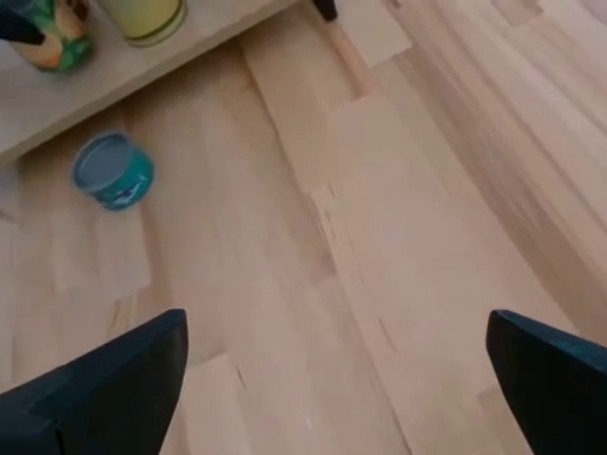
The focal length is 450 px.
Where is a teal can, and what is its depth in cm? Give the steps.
Pixel: (111, 163)
Endpoints: (92, 195), (136, 146)
Apparent span = sqrt((136 - 92)**2 + (195 - 146)**2) = 66 px
True span ~ 5.6 cm
Depth = focal length * true span / apparent span = 450 * 5.6 / 66 = 38.2 cm
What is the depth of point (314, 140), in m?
0.365
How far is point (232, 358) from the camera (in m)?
0.307
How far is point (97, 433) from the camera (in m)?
0.068
